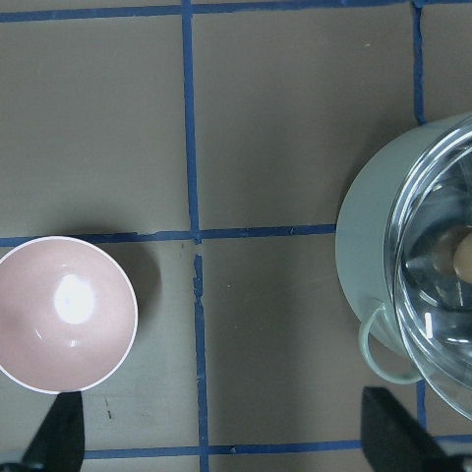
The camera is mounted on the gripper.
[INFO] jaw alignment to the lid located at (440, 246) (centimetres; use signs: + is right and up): [23, 2]
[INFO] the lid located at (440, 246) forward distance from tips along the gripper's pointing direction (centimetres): 28
